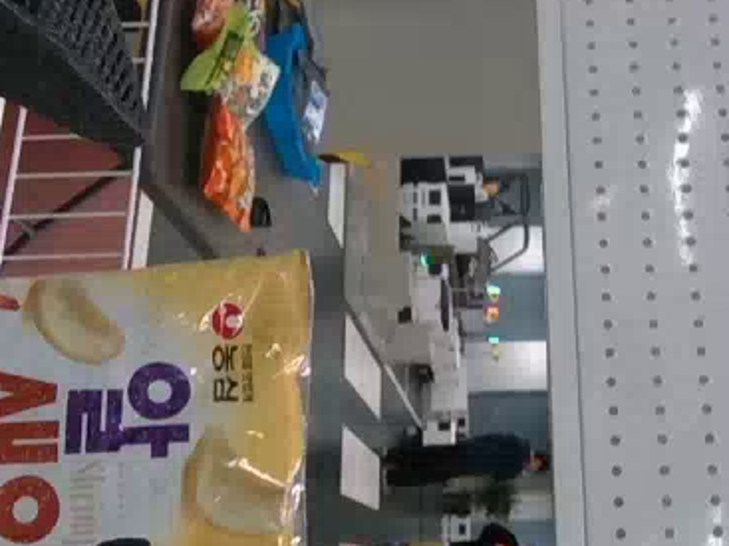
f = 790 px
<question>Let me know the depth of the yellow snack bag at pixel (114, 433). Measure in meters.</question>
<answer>0.353</answer>
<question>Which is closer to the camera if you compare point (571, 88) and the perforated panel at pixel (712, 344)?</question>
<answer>perforated panel at pixel (712, 344)</answer>
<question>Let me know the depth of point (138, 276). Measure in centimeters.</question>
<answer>38.8</answer>
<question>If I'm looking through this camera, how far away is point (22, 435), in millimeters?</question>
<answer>350</answer>
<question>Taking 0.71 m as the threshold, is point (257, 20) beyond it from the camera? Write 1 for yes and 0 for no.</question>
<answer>1</answer>
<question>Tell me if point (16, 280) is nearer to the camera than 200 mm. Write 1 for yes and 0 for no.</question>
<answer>0</answer>
